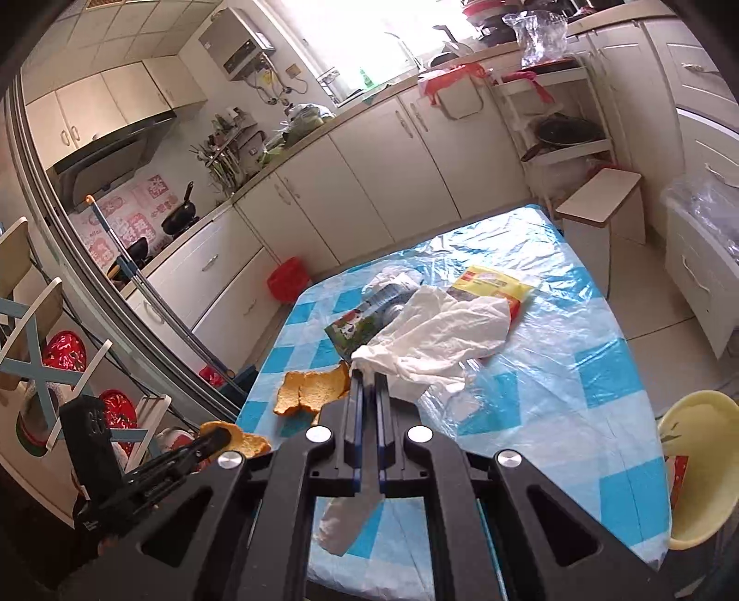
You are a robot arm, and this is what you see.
> What's the camera depth reading for the surface at x=189, y=289?
Estimated at 116.4 centimetres.
> please estimate depth for the surface at x=362, y=199
Looks like 131.6 centimetres.
> Depth estimate for the surface at x=137, y=395, please.
About 51.9 centimetres.
> between the surface at x=567, y=458 and the surface at x=200, y=210 which is further from camera
The surface at x=200, y=210 is further away.
> Not the pixel distance, the real one: how far is the surface at x=189, y=289 from the surface at x=598, y=355?
145.0 centimetres
> Can you tell if the surface at x=396, y=244 is closer to the camera than the surface at x=598, y=355?
no
> How far off is the surface at x=362, y=199 from the surface at x=200, y=210?
It comes to 135.8 centimetres.
